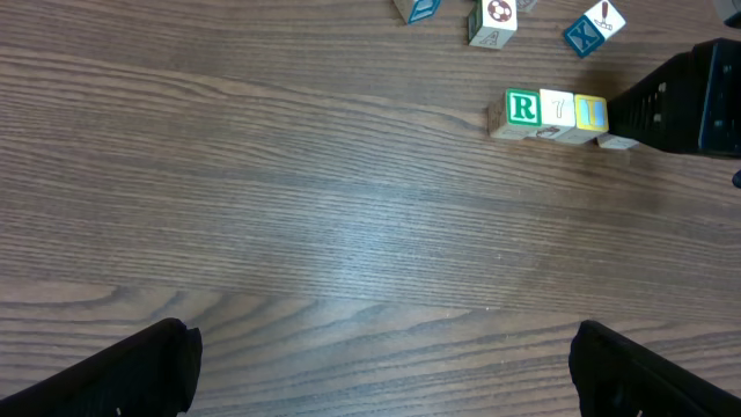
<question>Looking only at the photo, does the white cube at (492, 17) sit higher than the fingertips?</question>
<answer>Yes.</answer>
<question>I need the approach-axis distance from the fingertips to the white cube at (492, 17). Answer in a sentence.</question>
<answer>The along-axis distance from the fingertips to the white cube at (492, 17) works out to 27.3 centimeters.</answer>
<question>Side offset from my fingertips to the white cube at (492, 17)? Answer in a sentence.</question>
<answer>Compared with the fingertips, the white cube at (492, 17) sits off to the side by 9.9 centimeters to the right.</answer>
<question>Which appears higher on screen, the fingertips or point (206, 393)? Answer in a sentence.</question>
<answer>In the picture, the fingertips appear higher than point (206, 393).</answer>
